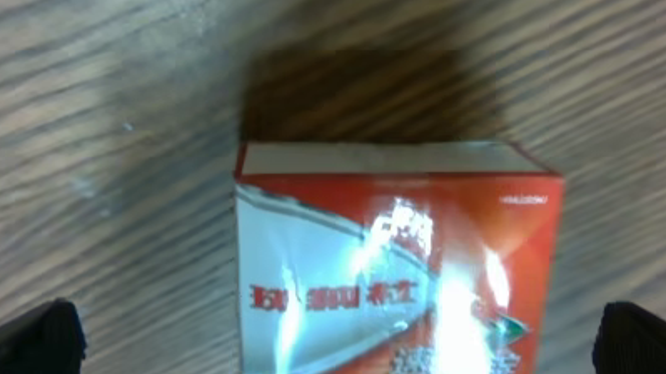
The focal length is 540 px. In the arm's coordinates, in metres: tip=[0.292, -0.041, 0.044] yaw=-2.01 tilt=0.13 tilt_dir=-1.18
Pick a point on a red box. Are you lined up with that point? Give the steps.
Red box: at (386, 304)
Where the gripper would land: (325, 297)
Gap right in the image ≈ 0.012 m
Gap up in the image ≈ -0.002 m
Image right, in the arm's axes = (cos(yaw), sin(yaw)) = (cos(-2.01), sin(-2.01)) = (-0.425, -0.905)
Image up, in the arm's axes = (-sin(yaw), cos(yaw)) = (0.905, -0.425)
Move = gap right · image right + gap up · image up = 0.012 · (-0.425, -0.905) + (-0.002) · (0.905, -0.425) = (-0.007, -0.010) m
Target = tip + move = (0.292, -0.041) + (-0.007, -0.010) = (0.285, -0.051) m
Length of the move = √((-0.007)² + (-0.010)²) = 0.012 m
Lined up (within 0.02 m)? 0.012 < 0.02, so yes
